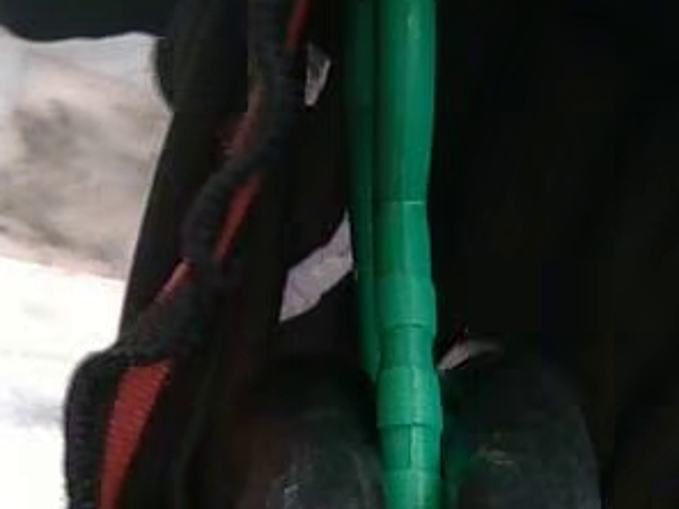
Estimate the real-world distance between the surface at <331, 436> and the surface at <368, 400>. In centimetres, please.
0.8cm
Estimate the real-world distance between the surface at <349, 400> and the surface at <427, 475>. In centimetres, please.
1.0cm
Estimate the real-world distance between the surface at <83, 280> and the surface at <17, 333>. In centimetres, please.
9.9cm
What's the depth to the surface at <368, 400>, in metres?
0.083m
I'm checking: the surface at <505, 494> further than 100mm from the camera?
no
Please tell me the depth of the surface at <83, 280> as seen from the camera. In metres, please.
1.018m
